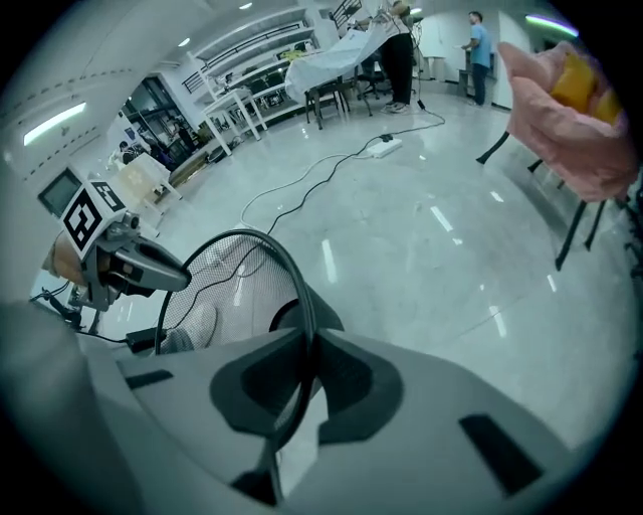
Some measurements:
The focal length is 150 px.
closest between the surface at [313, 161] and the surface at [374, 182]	The surface at [374, 182].
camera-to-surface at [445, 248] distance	343 mm.
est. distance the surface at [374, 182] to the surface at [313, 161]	434 mm.
